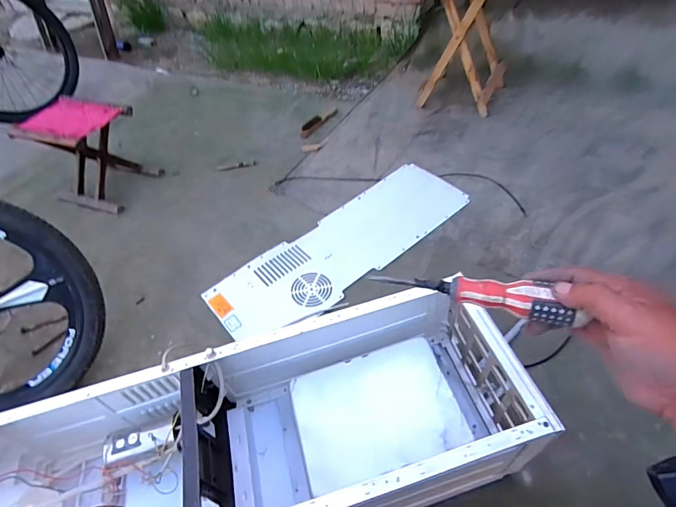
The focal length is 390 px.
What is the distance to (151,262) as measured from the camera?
1.226 metres

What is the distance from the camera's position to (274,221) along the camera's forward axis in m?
1.304

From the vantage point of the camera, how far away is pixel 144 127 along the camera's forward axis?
1.745 m

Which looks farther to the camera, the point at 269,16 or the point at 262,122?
the point at 269,16

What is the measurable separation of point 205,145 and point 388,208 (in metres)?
0.847

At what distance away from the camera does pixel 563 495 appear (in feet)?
2.395

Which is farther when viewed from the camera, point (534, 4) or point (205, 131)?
point (534, 4)

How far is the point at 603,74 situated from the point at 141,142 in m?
2.038

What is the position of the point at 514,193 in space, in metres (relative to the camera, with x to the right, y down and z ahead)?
(0.593, -0.201, 1.320)

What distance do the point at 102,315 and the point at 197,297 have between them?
25.6 cm

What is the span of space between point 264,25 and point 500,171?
1.681 metres

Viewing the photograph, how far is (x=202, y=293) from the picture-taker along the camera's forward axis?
3.737ft

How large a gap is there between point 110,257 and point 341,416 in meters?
0.918

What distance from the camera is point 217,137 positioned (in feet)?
5.483

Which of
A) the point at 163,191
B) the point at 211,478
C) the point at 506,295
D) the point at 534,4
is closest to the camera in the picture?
the point at 506,295

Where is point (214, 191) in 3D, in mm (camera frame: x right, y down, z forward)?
(-452, -227, 1441)

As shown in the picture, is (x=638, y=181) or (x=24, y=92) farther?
(x=24, y=92)

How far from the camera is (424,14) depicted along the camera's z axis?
2002mm

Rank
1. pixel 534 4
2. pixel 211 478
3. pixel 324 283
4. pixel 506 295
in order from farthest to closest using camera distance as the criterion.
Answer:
pixel 534 4 > pixel 324 283 > pixel 211 478 > pixel 506 295

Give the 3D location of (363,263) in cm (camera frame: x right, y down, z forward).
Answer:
(7.6, 2.9, 116.1)

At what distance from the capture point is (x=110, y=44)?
2.243m

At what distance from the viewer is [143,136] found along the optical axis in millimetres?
1705

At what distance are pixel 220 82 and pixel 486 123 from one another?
4.403ft
